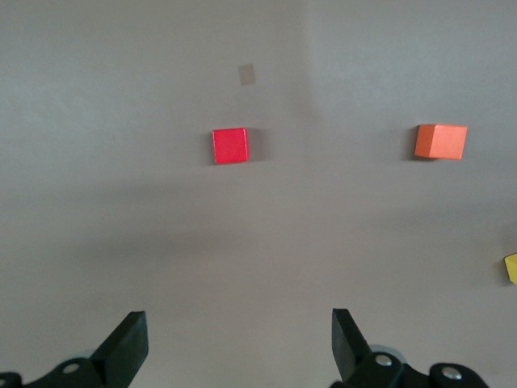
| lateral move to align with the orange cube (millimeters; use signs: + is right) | 270 |
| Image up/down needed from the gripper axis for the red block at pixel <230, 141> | up |
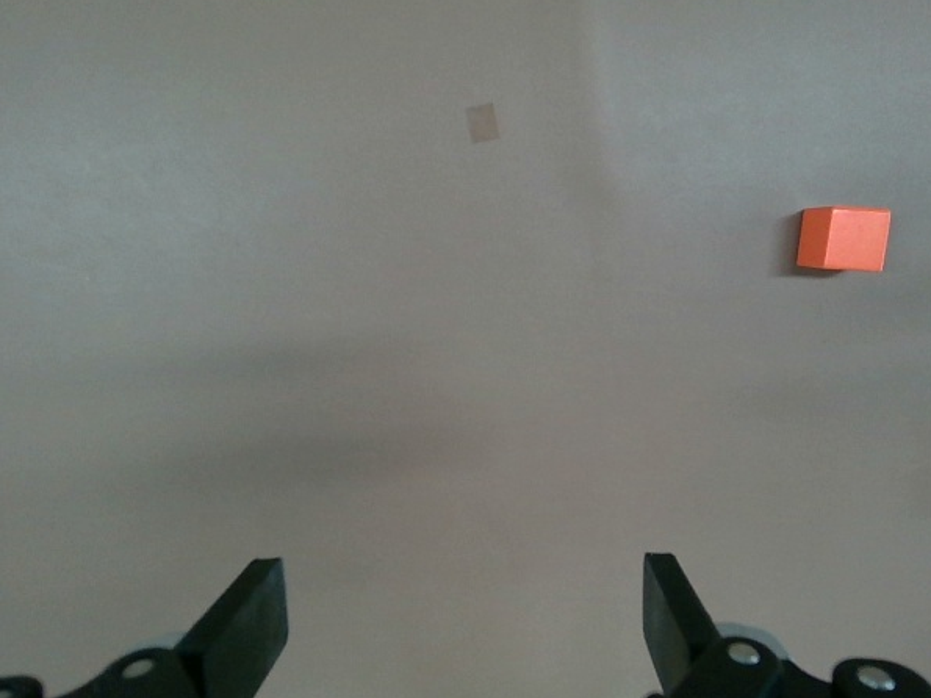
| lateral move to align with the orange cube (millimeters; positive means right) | 275 |
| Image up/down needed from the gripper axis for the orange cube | up |
